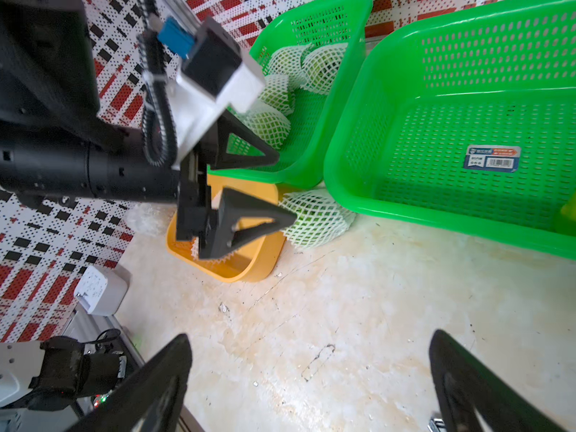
Looking at this photo, would you say pixel (x=396, y=325) is nearer to the camera than pixel (x=265, y=301)?
Yes.
Looking at this photo, would you say pixel (x=187, y=86) is nearer to the camera than pixel (x=364, y=89)?
Yes.
Looking at this photo, would you say pixel (x=294, y=31) is nearer to the camera than pixel (x=413, y=76)?
No.
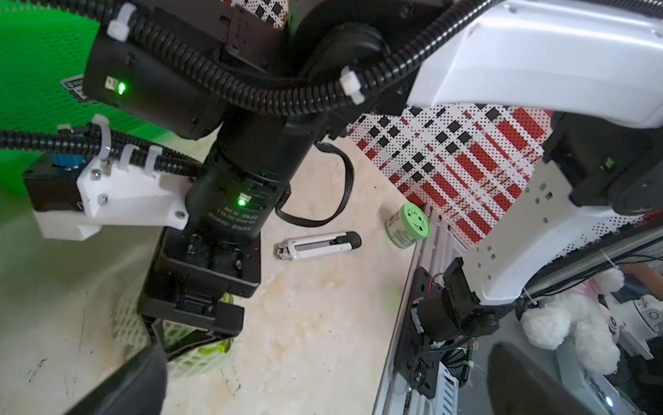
Looking at this photo, would you say pixel (x=56, y=286) is nearer to the camera than pixel (x=220, y=17)?
No.
Looking at this photo, would you say pixel (x=269, y=336) is nearer to the camera than pixel (x=157, y=212)?
No.
Looking at this photo, would you say pixel (x=448, y=195) is nearer to the camera than pixel (x=210, y=395)?
No.
